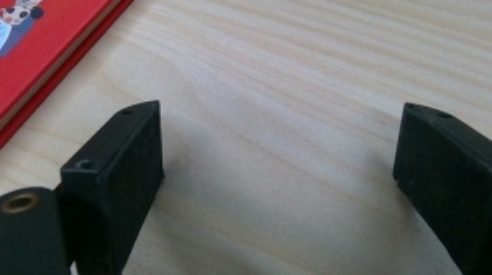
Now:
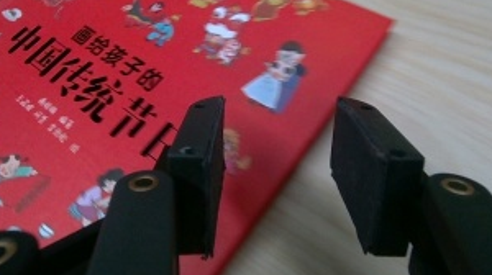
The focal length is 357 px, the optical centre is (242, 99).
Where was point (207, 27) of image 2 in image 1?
out of view
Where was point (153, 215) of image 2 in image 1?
on the gripper
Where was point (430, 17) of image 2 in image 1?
out of view
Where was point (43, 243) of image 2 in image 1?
out of view
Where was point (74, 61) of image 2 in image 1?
out of view
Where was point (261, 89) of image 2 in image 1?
out of view
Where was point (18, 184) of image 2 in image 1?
out of view
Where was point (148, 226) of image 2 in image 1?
on the gripper
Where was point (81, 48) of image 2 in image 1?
out of view
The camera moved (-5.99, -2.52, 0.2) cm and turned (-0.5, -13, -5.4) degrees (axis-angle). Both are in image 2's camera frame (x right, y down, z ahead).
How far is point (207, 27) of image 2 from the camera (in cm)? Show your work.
Same point in image 1: out of view, so can't triangulate
Depth by eye ≈ 14.9 cm
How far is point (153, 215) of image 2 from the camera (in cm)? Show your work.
Same point in image 1: it moves with the camera, so can't triangulate
Depth by eye ≈ 5.9 cm
